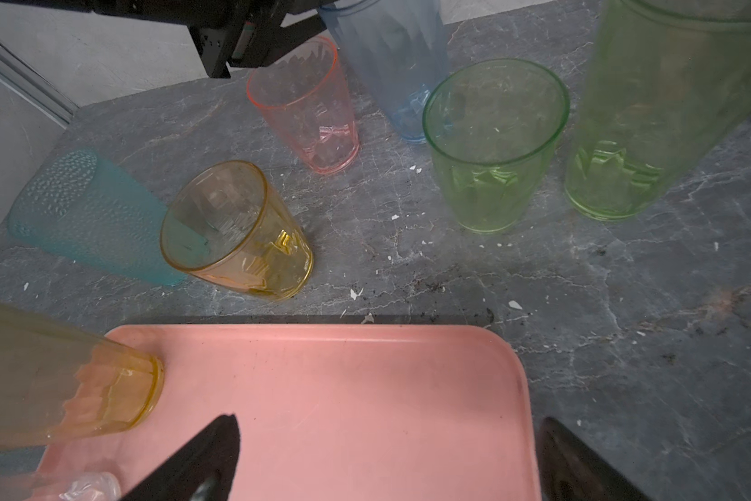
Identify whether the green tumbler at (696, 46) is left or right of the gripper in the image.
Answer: The answer is right.
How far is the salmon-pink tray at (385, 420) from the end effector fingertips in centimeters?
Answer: The gap is 12.5 cm.
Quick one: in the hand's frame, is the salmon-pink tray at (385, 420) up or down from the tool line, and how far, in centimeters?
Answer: The TCP, moving up or down in gripper coordinates to center on the salmon-pink tray at (385, 420), needs to go 9.9 cm down.
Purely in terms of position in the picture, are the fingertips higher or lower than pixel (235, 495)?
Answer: The fingertips are higher in the picture.
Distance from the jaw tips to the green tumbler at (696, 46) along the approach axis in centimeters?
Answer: 7.5 cm in the pointing direction.
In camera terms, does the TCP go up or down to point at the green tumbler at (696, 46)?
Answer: Shift up, then it points at the green tumbler at (696, 46).
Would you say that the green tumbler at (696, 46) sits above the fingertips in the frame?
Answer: Yes.
